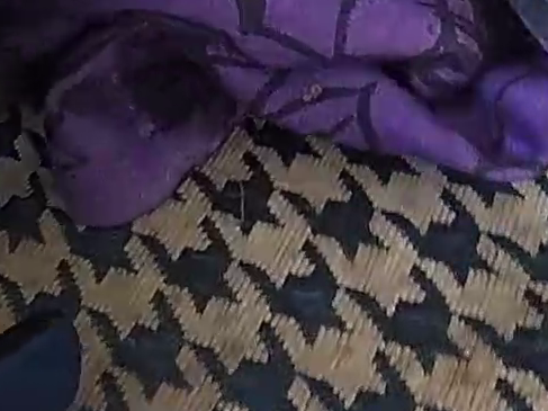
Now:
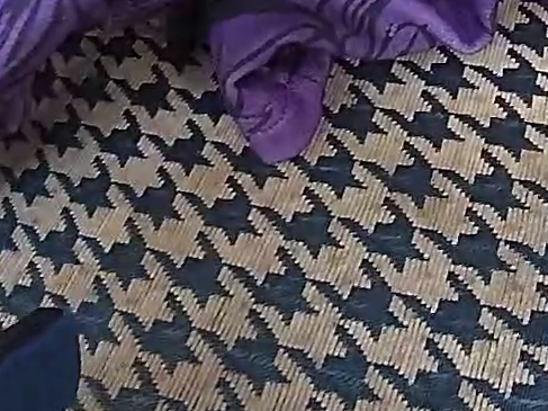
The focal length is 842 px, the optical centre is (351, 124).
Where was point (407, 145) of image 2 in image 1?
[346, 173]
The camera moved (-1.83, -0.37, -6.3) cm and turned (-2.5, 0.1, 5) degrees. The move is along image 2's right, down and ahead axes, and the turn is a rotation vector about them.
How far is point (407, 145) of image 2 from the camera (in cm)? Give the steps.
Same point in image 1: (346, 173)
Lens distortion: small
With the camera's turn undone = (346, 173) rotated by (2.5, -0.1, -5) degrees = (347, 137)
Disparity in x = 347 - 407 = -60 px
Pixels from centre = 347 - 351 = -4 px
Depth = (focal length · move right - pixels from centre · move ahead) / disparity = (842 · (-1.83) - (-4) · (-6.3)) / (-60) = (-1540.86 - 25.2) / (-60) = -1566.06 / (-60) = 26.1 cm
